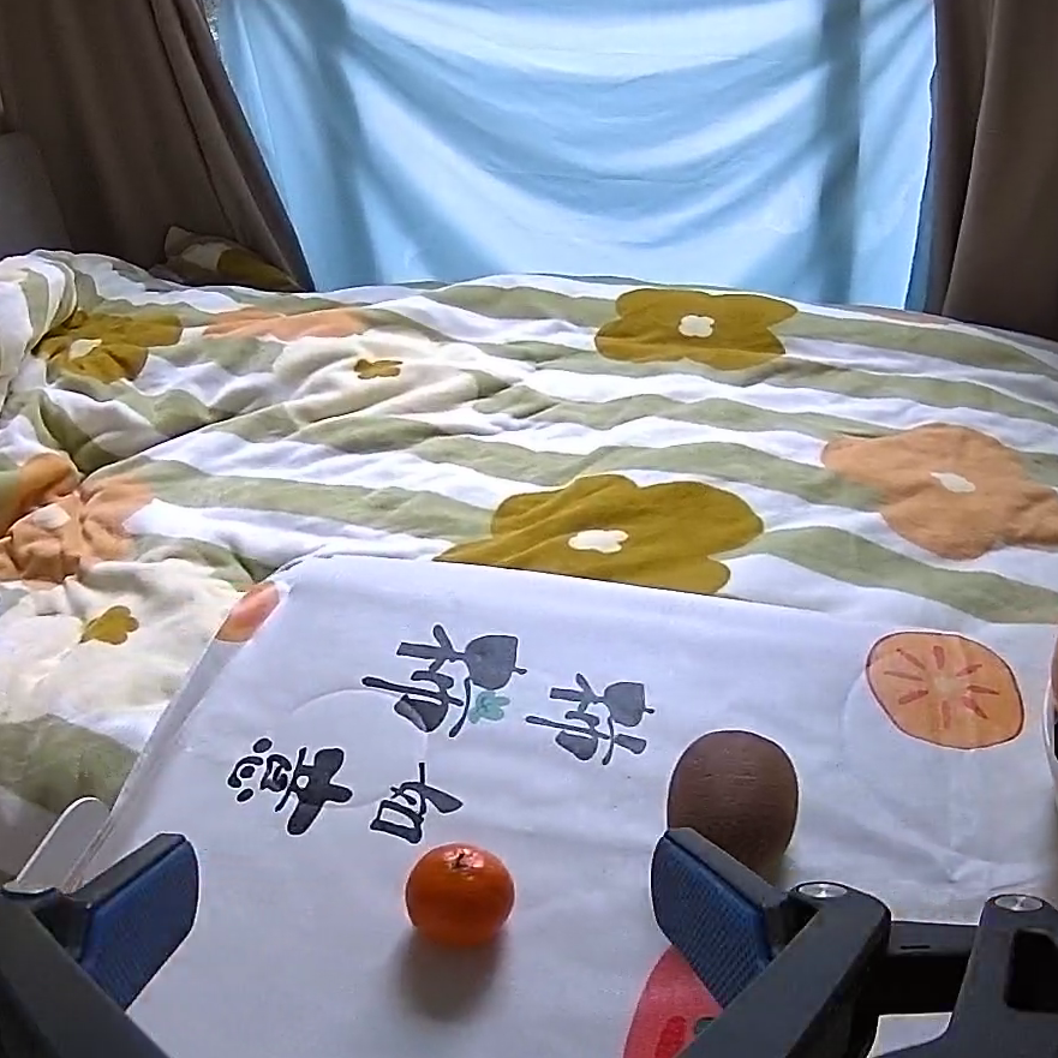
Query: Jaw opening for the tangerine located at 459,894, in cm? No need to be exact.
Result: ~4 centimeters
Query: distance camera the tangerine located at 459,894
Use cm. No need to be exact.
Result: ~29 centimeters
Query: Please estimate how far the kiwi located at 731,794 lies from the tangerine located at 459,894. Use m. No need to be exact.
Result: ~0.10 meters
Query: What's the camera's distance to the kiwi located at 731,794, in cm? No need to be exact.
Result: ~30 centimeters
